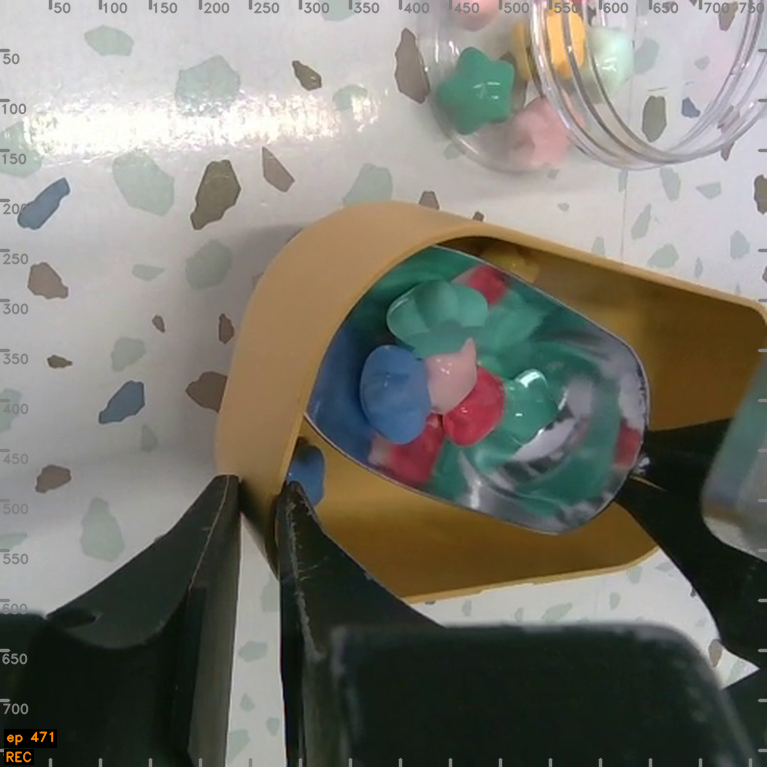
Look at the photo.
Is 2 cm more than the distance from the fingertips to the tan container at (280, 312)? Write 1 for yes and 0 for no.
0
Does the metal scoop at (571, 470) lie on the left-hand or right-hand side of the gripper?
right
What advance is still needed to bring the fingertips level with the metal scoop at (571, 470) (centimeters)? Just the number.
2.5
